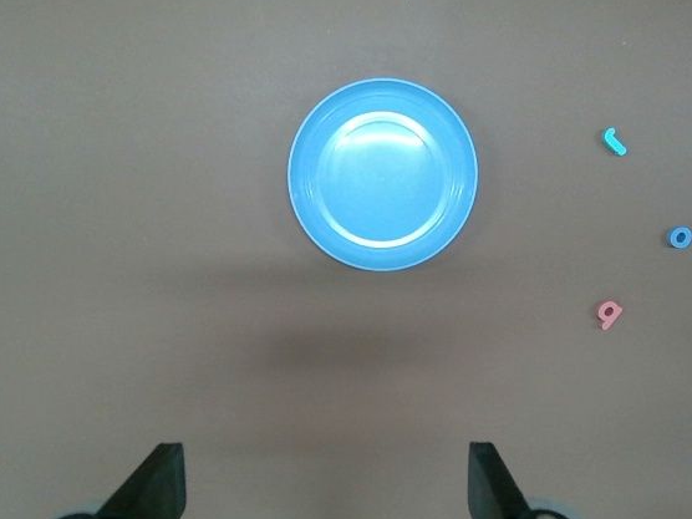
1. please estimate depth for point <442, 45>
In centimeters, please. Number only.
50.5
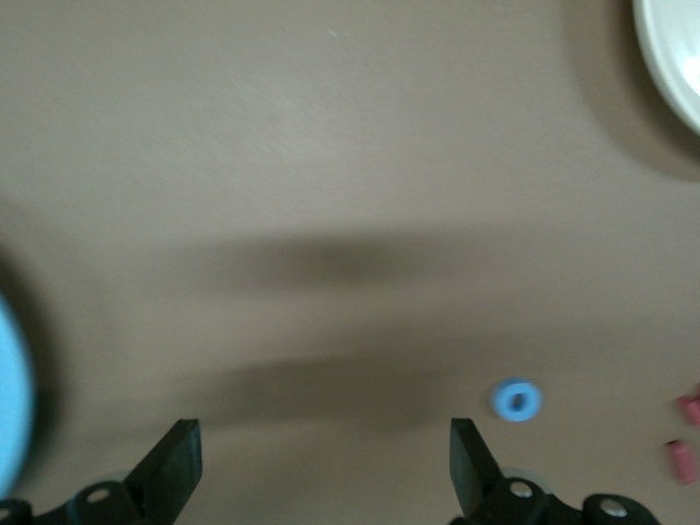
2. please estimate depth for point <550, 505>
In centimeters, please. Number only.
10.0
